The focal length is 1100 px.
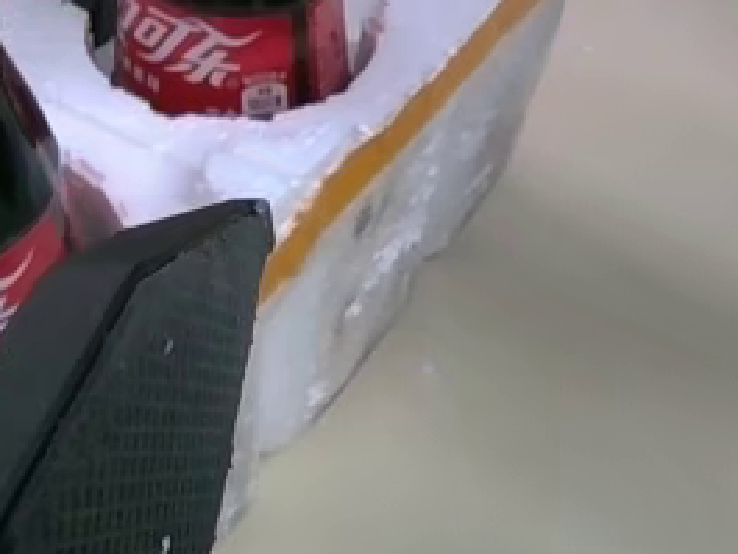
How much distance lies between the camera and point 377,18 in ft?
0.94

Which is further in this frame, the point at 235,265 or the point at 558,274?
the point at 558,274

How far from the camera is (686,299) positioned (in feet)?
1.14

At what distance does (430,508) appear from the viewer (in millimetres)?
296

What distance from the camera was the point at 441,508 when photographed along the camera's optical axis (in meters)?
0.30

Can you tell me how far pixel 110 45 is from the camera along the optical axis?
0.31m

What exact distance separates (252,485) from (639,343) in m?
0.12

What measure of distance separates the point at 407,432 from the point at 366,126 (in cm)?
9.9

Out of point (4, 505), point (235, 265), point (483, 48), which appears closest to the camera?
point (4, 505)

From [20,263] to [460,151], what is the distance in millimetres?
145

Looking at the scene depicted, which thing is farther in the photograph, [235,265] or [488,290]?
[488,290]

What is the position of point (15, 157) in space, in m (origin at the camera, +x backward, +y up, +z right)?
(-0.194, 0.021, -0.058)

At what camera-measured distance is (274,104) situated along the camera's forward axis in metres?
0.26

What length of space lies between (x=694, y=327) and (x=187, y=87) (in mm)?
174

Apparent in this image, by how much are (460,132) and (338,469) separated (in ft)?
0.32

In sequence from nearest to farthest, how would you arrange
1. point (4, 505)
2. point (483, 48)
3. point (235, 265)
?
point (4, 505), point (235, 265), point (483, 48)

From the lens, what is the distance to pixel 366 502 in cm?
29.7

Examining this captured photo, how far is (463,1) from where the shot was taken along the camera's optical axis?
0.29 meters

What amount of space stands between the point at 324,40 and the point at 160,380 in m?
0.19

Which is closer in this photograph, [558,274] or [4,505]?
[4,505]

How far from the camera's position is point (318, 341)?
28.2 cm

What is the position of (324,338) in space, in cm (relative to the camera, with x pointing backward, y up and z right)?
(-28.5, -1.5, -1.1)

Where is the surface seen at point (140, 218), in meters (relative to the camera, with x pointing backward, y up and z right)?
(-0.234, 0.013, -0.046)
